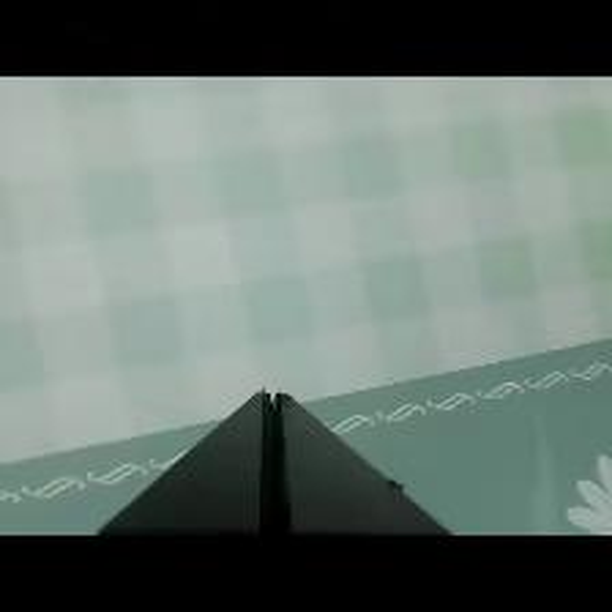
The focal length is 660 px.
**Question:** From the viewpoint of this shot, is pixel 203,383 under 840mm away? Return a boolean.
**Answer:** True

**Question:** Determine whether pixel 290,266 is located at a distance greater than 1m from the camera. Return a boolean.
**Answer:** False

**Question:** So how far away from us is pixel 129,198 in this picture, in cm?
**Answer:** 37.6

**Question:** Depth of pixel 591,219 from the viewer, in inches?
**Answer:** 17.4

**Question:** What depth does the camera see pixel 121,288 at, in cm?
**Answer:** 37.3

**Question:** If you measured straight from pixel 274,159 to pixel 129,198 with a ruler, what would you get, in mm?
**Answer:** 89

